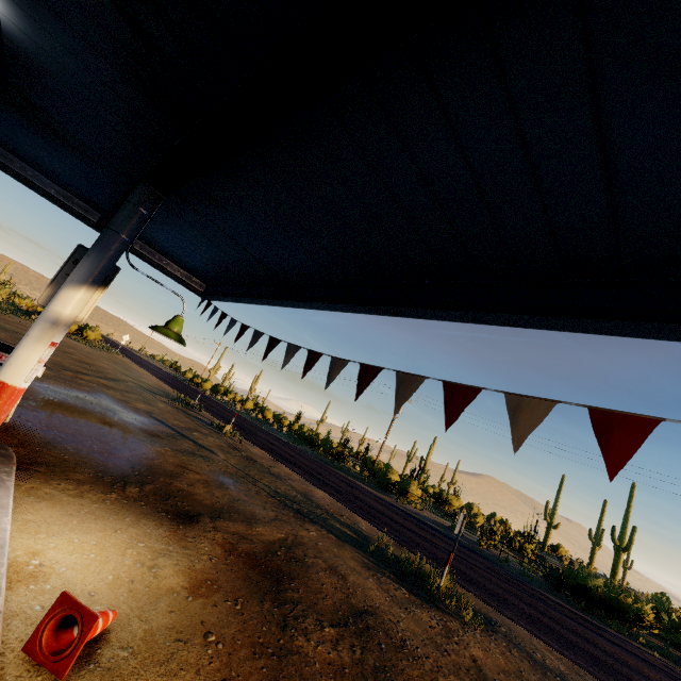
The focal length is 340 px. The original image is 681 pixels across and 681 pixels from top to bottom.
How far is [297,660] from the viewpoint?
382cm

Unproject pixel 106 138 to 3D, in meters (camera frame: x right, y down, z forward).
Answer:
(-2.62, -2.26, 3.81)

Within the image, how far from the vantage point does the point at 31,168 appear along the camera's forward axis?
5.94 metres

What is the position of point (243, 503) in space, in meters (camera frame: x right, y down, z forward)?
(-2.29, 3.84, 8.00)

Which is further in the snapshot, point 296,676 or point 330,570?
point 330,570

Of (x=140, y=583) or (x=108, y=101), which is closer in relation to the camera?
(x=108, y=101)

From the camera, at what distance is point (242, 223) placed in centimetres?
426

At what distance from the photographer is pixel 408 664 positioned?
459 centimetres

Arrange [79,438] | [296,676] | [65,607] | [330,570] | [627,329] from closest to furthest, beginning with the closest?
[627,329] < [65,607] < [296,676] < [330,570] < [79,438]

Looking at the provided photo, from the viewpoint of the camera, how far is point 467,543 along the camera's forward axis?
19000 millimetres

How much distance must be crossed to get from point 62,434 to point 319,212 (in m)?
7.73

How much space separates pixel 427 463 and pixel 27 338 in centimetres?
5470

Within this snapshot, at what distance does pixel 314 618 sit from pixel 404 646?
1.48m

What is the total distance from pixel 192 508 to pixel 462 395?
19.8ft

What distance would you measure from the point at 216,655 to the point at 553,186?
4949 mm

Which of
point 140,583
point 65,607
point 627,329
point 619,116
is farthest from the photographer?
point 140,583

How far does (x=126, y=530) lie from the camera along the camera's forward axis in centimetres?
480

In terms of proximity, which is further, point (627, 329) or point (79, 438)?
point (79, 438)

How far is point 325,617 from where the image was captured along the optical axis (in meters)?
4.84

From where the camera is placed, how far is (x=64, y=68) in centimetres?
300

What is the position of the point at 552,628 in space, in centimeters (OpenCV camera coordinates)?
(565, 765, 905)

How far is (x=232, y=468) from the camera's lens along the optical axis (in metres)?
10.9

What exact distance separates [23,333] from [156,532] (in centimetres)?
2407
